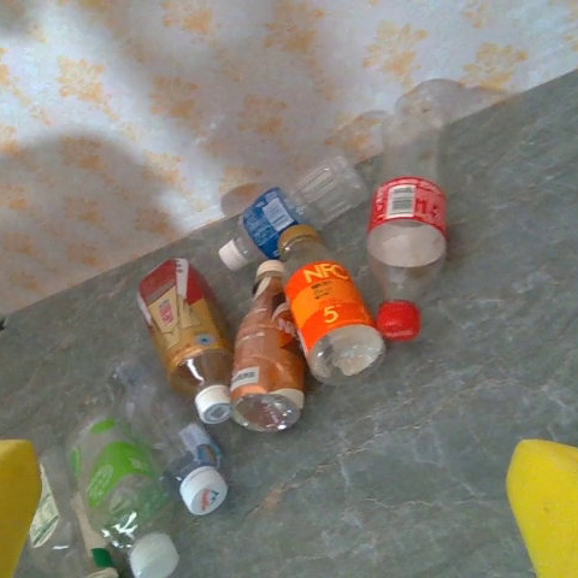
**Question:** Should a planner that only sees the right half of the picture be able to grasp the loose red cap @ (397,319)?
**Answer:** yes

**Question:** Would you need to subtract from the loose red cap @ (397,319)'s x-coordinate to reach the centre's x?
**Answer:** yes

